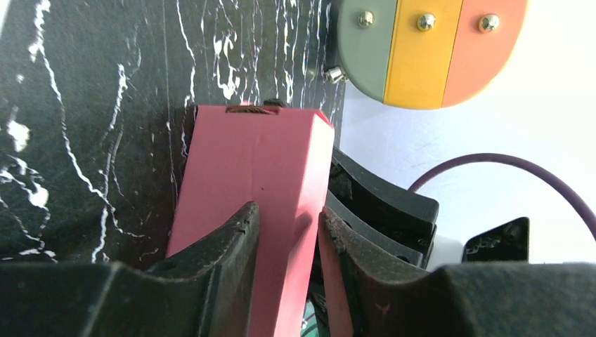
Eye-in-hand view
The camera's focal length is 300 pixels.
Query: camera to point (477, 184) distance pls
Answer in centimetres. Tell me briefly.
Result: From the viewpoint of this photo, point (477, 184) is 69.5 cm away.
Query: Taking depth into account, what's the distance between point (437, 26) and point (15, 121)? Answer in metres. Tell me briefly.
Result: Measured in 3D, the distance from point (437, 26) to point (15, 121) is 0.447 m.
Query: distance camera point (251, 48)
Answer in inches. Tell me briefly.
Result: Looking through the camera, point (251, 48) is about 9.2 in away.
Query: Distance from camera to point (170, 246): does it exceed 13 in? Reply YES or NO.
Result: NO
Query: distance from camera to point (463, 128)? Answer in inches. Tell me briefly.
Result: Point (463, 128) lies at roughly 26.4 in from the camera.
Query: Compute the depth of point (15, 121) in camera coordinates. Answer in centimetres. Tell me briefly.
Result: The camera sees point (15, 121) at a depth of 9.3 cm.
